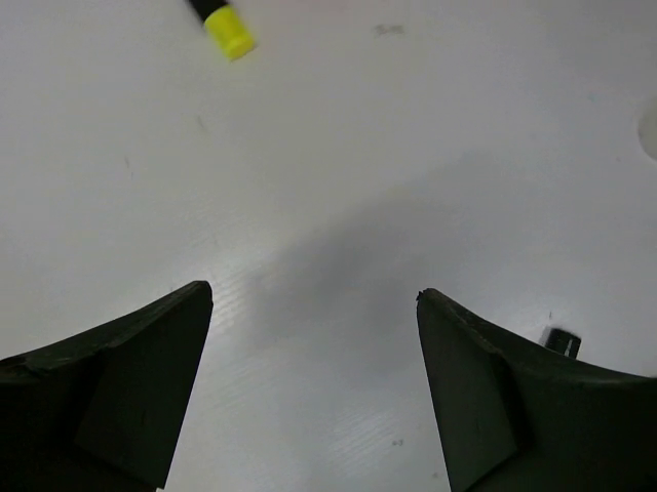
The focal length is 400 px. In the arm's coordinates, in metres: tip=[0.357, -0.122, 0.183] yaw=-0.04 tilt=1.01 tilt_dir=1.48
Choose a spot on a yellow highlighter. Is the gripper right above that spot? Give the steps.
Yellow highlighter: pixel (222, 23)
Spot straight below the gripper: (302, 296)
Gap right in the image ≈ -0.066 m
Gap up in the image ≈ 0.209 m
Image right, in the arm's axes = (cos(yaw), sin(yaw)) = (cos(-0.04), sin(-0.04)) = (0.999, -0.040)
Image up, in the arm's axes = (-sin(yaw), cos(yaw)) = (0.040, 0.999)
Move = gap right · image right + gap up · image up = -0.066 · (0.999, -0.040) + 0.209 · (0.040, 0.999) = (-0.058, 0.211) m
Target = tip + move = (0.357, -0.122) + (-0.058, 0.211) = (0.299, 0.089) m
Distance to move = √((-0.058)² + 0.211²) = 0.219 m
Lined up (within 0.02 m)? 0.219 ≥ 0.02, so no
